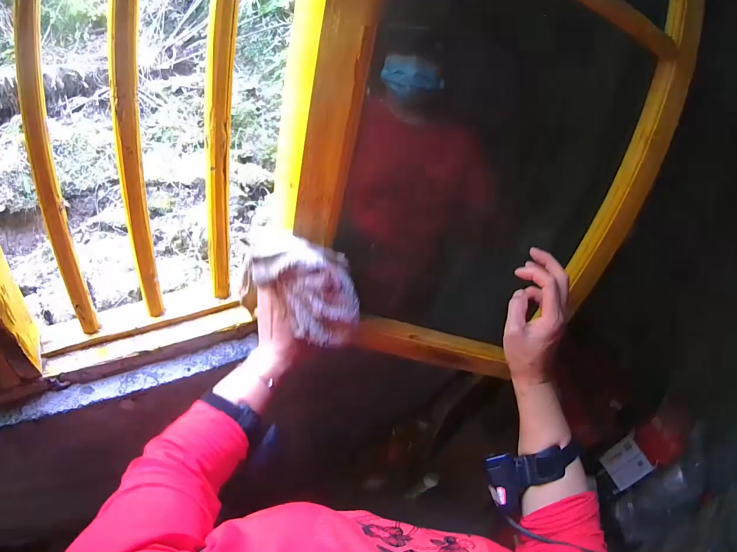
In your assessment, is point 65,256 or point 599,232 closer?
point 65,256

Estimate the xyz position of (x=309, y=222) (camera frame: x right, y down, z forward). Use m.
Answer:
(-0.067, -0.062, 0.408)

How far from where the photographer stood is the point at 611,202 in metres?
0.370

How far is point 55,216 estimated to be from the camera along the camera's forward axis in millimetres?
280

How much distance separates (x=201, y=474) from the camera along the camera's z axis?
10.80 inches

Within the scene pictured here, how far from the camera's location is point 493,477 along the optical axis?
1.047ft

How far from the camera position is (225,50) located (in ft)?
0.998

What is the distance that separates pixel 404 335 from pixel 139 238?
385mm

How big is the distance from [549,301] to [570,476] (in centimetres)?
18.3

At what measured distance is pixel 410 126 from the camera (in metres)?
0.671

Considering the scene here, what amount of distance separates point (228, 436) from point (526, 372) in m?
0.307

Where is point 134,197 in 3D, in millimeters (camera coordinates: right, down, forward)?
(-263, -93, 341)

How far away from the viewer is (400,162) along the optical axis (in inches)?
26.57

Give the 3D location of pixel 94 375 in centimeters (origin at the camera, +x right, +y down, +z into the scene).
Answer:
(-37.8, 14.1, 38.1)

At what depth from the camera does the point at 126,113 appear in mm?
277

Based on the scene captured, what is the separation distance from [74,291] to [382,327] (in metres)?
0.434

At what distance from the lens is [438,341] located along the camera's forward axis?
0.520 metres

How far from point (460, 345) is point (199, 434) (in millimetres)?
375

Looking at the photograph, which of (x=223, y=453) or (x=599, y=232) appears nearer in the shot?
(x=223, y=453)

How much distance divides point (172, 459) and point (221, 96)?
1.240 ft
